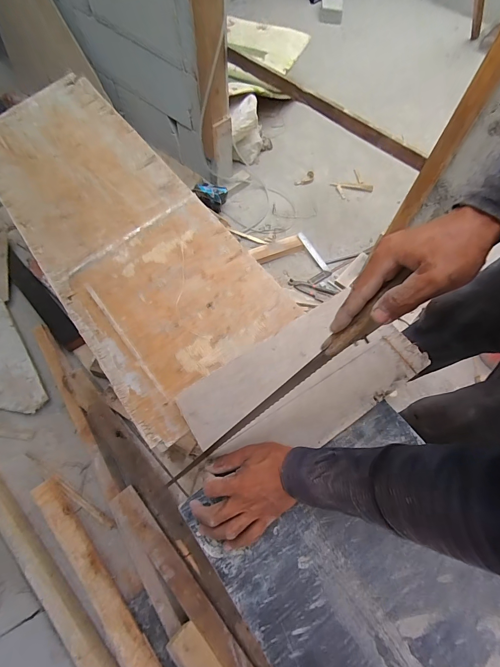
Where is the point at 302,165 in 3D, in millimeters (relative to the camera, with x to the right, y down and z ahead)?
(265, -829, 1663)

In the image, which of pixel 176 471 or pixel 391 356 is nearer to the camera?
pixel 391 356

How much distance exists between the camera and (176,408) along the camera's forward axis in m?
0.507

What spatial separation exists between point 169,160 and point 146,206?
1.092 meters

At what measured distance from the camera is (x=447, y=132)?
0.761 metres

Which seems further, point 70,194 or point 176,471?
point 176,471

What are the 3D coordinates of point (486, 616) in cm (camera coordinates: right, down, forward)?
(29.7, 35.5, 37.8)

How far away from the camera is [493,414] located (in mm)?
469

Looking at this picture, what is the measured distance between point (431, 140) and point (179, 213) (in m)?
1.845

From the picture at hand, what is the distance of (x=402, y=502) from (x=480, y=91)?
32.73 inches

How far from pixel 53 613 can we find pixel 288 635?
0.727m

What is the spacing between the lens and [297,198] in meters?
1.548

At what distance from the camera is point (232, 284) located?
0.580 metres

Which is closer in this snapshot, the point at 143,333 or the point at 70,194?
the point at 143,333

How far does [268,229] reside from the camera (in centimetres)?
146.0

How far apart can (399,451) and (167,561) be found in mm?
775

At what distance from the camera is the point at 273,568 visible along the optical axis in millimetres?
411

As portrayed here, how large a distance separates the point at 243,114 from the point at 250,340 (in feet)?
4.467

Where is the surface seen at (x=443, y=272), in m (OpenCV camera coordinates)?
(0.162, -0.050, 0.270)

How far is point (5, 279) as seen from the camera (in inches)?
49.49

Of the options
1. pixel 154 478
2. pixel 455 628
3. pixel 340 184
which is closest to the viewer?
pixel 455 628

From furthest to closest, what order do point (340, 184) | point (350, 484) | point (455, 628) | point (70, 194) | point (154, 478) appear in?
point (340, 184), point (154, 478), point (70, 194), point (455, 628), point (350, 484)

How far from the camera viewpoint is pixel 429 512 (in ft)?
0.876
